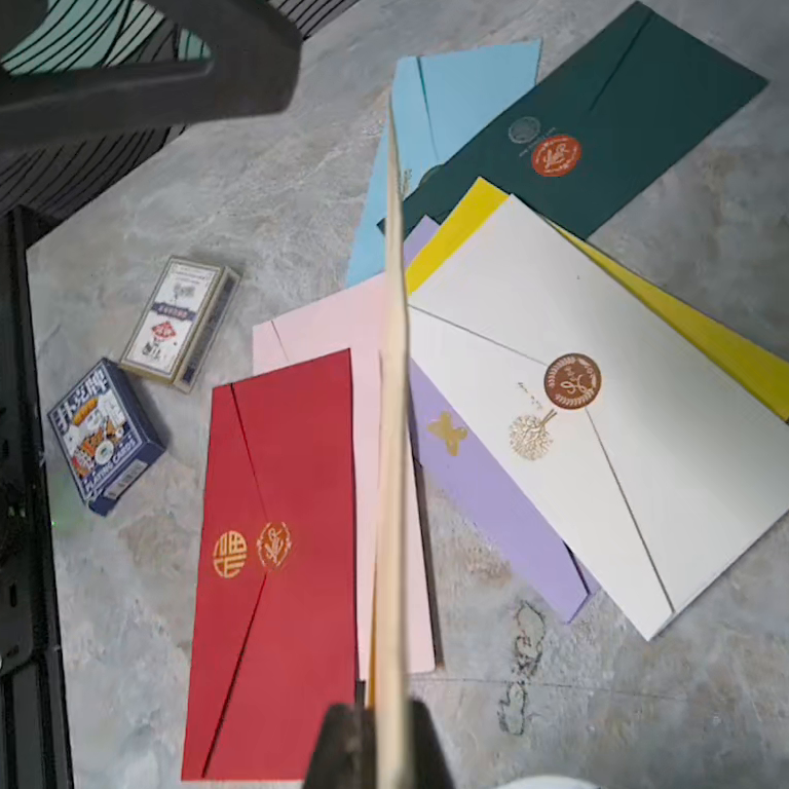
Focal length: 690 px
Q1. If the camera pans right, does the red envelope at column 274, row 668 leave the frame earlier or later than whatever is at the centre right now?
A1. earlier

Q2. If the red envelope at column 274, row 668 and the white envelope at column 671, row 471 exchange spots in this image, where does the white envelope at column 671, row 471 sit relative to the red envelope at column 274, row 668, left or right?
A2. left

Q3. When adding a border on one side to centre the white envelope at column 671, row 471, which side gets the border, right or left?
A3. right

